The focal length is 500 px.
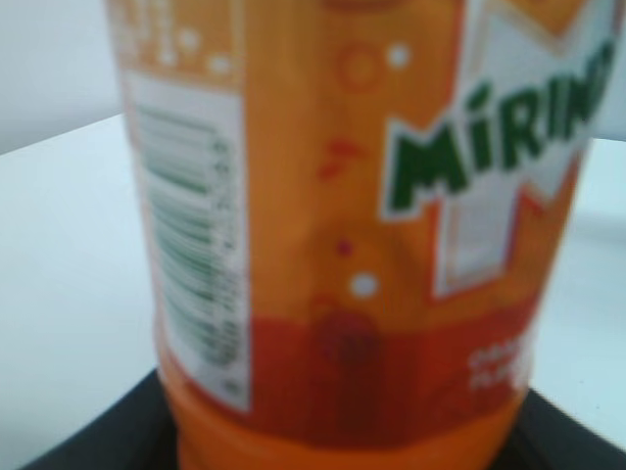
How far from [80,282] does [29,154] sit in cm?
16.6

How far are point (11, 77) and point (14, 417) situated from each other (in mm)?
384

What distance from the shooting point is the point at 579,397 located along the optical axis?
184mm

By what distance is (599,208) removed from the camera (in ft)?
1.106

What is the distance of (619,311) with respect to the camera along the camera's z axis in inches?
9.33

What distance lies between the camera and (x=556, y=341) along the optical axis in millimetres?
209

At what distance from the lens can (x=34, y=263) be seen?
28.0 cm

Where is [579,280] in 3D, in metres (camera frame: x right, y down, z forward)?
(0.134, 0.023, 0.253)

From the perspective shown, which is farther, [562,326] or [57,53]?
[57,53]

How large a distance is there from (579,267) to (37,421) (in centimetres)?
26.0

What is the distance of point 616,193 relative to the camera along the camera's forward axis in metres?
0.368

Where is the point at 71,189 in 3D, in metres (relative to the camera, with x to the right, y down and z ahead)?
(-0.166, -0.032, 0.350)

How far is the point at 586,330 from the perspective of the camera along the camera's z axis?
219 millimetres

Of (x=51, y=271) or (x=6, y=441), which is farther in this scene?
(x=51, y=271)

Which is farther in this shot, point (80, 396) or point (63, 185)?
point (63, 185)

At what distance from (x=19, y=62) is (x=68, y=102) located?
2.21 inches

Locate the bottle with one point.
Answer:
(347, 241)

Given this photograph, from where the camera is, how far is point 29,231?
0.303m
